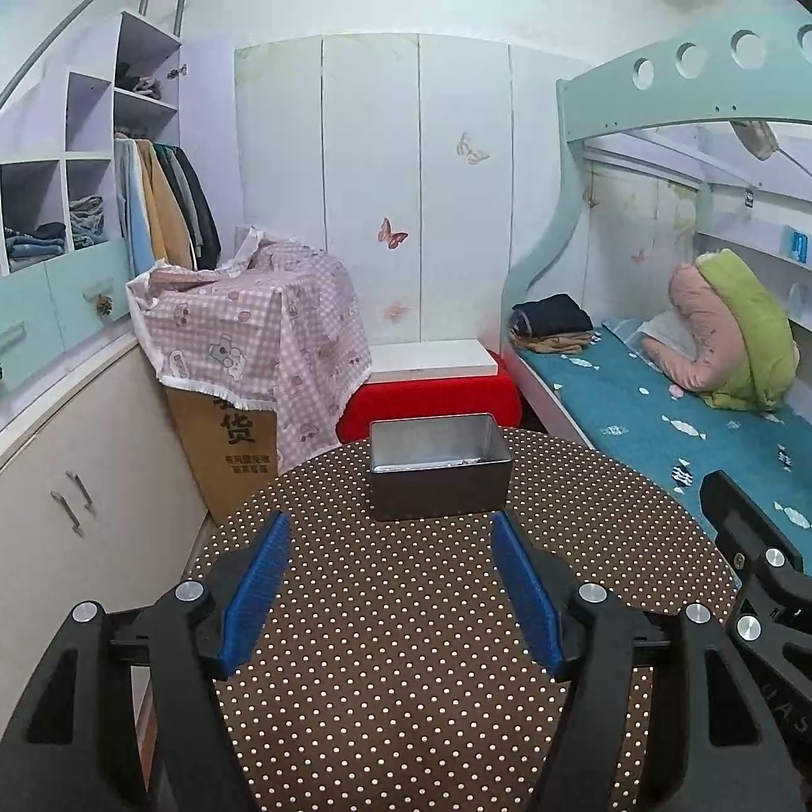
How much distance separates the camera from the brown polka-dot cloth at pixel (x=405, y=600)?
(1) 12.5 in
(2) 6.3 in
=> 1
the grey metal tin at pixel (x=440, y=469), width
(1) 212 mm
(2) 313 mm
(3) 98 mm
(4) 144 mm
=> 4
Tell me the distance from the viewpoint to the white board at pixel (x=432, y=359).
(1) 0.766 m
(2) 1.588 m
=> 2
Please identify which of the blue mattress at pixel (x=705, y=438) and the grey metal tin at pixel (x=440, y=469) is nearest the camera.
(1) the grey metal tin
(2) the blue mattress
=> 1
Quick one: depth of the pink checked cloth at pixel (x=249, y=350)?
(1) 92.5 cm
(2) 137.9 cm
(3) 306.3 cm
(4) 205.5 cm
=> 1
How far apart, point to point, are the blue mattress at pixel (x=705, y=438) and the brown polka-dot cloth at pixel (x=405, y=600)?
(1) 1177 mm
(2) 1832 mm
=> 1
